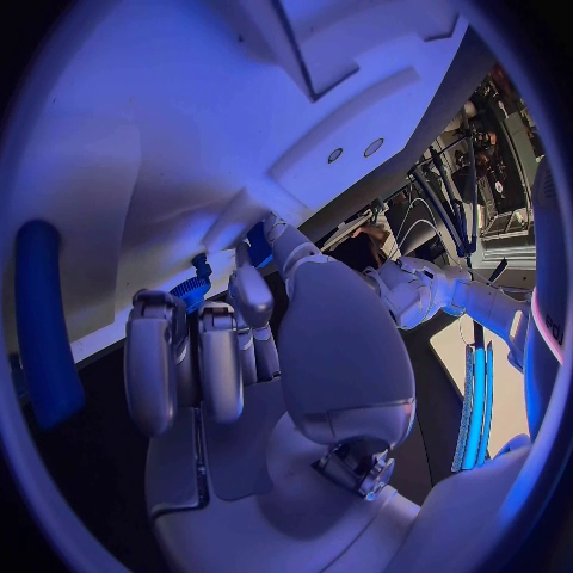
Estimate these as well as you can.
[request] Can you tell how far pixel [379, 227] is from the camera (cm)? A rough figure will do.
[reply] 148
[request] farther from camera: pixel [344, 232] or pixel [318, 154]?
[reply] pixel [344, 232]
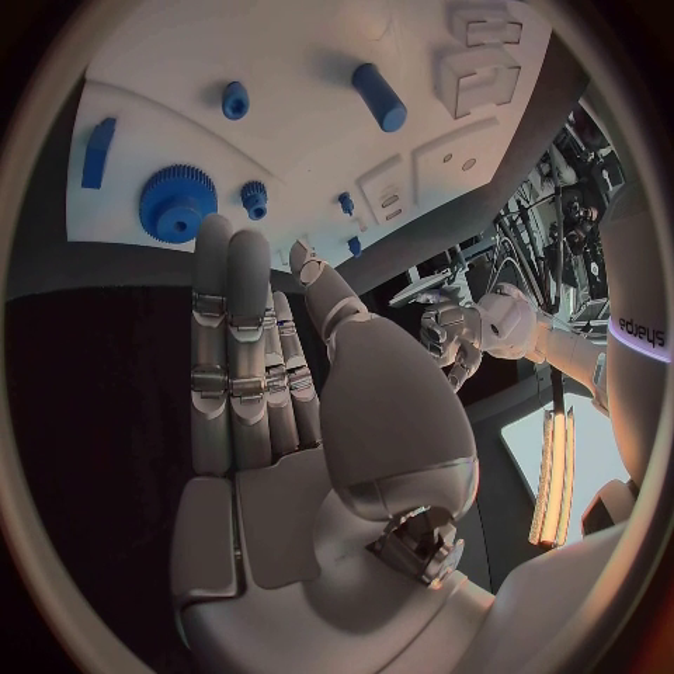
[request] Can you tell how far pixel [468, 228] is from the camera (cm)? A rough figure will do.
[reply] 44
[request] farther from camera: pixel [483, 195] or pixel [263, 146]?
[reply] pixel [483, 195]
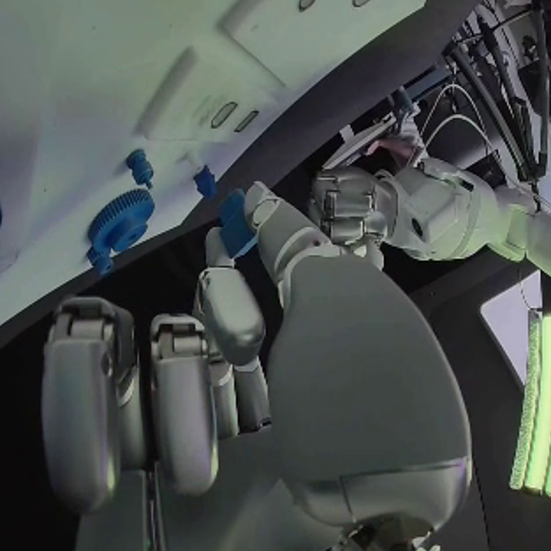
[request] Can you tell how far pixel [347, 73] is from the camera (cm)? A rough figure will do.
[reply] 24
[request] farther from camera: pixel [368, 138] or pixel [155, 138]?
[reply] pixel [368, 138]
